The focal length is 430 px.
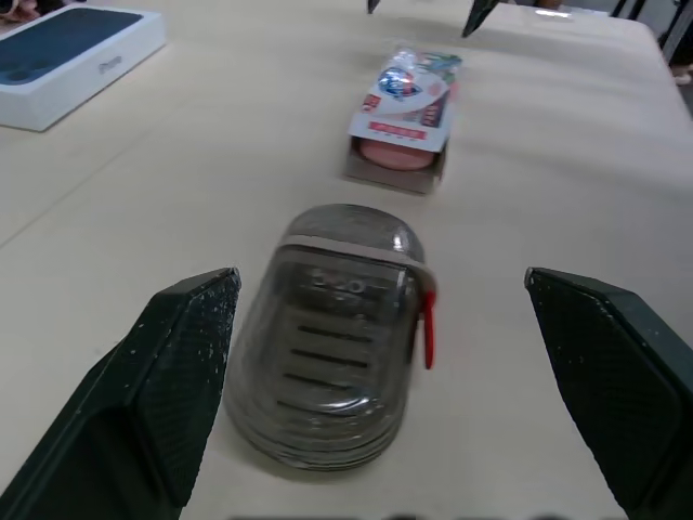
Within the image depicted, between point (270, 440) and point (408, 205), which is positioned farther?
point (408, 205)

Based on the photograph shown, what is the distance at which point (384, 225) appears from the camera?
7.20 inches

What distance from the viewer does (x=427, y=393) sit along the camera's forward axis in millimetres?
154

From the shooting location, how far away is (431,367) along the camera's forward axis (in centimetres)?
16.3

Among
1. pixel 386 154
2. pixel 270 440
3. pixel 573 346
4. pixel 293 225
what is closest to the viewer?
pixel 573 346

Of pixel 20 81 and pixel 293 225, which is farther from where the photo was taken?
pixel 20 81

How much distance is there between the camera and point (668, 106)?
0.360 m

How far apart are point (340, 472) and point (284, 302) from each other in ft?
0.202

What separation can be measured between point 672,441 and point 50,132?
1.225 feet

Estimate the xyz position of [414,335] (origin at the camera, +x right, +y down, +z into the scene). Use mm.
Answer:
(25, 29, 162)

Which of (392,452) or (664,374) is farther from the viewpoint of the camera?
(392,452)

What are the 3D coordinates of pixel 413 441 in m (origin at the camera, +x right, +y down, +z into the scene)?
(0.022, 0.061, 0.142)

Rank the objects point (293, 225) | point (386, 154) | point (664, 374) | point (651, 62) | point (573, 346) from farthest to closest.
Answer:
point (651, 62), point (386, 154), point (293, 225), point (573, 346), point (664, 374)

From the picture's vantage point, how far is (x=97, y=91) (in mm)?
344

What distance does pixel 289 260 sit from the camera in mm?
172

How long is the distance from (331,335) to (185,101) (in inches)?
10.96

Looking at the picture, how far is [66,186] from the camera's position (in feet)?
0.833

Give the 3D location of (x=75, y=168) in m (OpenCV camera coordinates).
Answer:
(-0.174, -0.058, 0.269)

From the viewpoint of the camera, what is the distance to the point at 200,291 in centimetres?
7.8

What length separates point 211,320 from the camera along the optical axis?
0.264 ft

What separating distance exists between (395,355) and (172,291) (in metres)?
0.092

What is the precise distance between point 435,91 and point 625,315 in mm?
253

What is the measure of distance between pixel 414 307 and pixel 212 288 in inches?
3.82
